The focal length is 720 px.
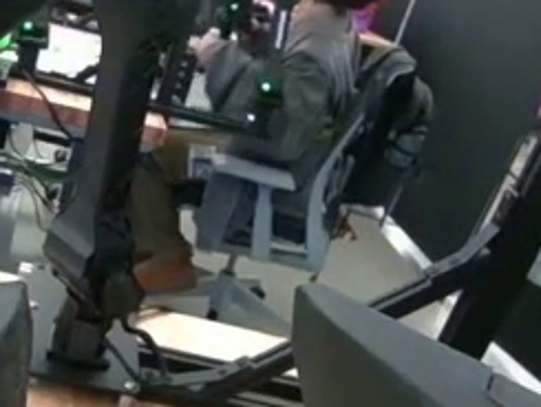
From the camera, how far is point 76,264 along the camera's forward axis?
2.093 feet

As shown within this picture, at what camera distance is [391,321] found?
0.095 metres

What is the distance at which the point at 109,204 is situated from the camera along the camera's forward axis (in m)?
0.628

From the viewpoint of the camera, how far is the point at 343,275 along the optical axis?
3.415m

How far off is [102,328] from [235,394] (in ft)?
0.504

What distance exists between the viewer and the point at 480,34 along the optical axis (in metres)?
3.786

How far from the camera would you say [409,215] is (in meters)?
3.980

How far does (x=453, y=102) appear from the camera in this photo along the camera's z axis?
3.839 meters

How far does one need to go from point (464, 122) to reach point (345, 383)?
3.793 m

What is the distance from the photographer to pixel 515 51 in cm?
356.6

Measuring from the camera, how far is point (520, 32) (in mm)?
3566

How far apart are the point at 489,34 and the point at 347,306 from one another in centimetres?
385.2

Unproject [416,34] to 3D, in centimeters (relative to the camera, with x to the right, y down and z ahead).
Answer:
(76.7, -92.9, 418.5)

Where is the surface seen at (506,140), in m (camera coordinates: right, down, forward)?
(1.021, -0.283, 3.501)

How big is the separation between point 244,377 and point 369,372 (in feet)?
2.177

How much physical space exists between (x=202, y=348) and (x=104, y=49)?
39.2 cm

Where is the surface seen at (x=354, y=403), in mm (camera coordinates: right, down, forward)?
(9, 24, 89)

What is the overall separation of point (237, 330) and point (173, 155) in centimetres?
98.2
